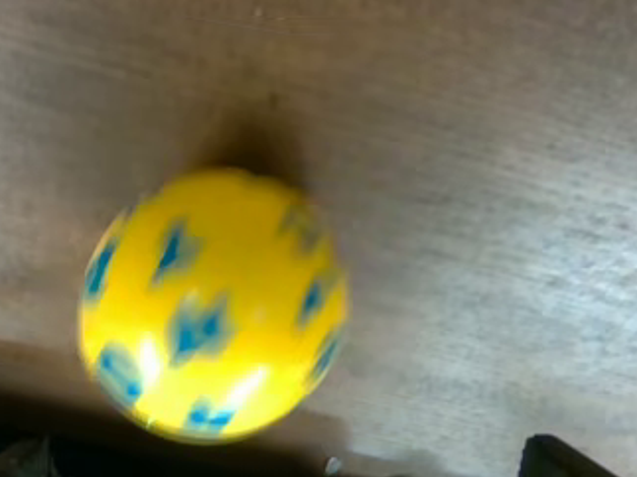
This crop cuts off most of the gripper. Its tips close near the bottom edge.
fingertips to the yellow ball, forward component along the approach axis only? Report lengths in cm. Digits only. 4.4
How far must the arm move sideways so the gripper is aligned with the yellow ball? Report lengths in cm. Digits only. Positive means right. -1.5
